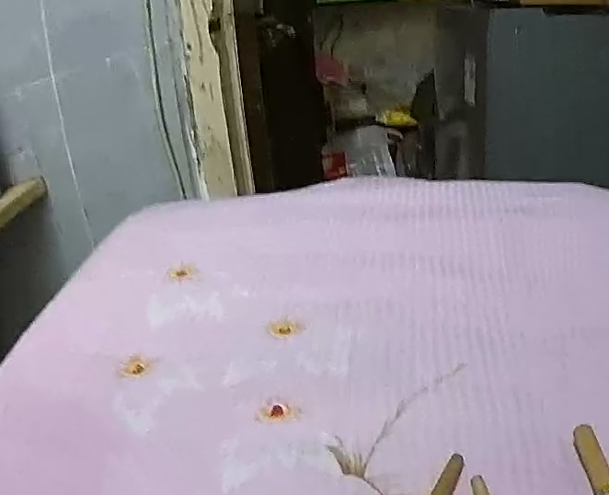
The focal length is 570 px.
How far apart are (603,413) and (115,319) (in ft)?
0.74

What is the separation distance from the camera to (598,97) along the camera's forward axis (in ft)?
2.92

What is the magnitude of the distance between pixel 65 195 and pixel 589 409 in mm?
667

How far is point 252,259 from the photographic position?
29.8 cm

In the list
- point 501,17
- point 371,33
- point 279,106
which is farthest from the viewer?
point 371,33

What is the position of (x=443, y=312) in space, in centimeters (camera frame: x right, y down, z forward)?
(6.1, 2.8, 24.2)

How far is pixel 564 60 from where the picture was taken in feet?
2.87

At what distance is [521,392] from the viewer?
7.60 inches

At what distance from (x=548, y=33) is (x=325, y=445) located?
35.32 inches

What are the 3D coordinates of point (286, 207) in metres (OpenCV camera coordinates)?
(-0.011, -0.025, 0.347)

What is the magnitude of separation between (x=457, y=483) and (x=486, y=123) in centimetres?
87.1

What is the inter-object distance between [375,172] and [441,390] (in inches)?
54.15

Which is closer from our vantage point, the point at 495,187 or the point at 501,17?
the point at 495,187

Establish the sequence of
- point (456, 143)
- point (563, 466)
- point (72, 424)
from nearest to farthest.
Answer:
point (563, 466) → point (72, 424) → point (456, 143)

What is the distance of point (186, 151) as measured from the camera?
0.66m

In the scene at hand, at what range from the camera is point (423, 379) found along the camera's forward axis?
0.677 ft

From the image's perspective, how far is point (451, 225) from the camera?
304 mm

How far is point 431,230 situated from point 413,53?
63.68 inches

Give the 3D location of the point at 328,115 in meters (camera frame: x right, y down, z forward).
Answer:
(0.055, -0.389, 1.638)

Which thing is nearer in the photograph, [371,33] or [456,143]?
[456,143]

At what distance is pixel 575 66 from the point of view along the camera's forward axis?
0.88 m

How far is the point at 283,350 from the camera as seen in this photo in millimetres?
234

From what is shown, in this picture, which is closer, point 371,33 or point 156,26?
point 156,26
